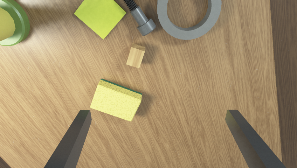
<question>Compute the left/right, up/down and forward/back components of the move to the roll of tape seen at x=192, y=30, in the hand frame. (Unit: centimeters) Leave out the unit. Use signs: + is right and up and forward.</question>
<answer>(7.4, 0.5, 23.9)</answer>
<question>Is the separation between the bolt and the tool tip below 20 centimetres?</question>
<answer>No.</answer>
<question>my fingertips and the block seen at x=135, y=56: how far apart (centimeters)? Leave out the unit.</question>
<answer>24.6</answer>
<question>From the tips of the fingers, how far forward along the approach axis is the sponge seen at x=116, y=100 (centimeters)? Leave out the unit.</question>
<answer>23.5</answer>
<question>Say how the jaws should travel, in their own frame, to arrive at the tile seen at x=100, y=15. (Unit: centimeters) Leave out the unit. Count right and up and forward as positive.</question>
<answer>(-9.2, 2.7, 26.3)</answer>
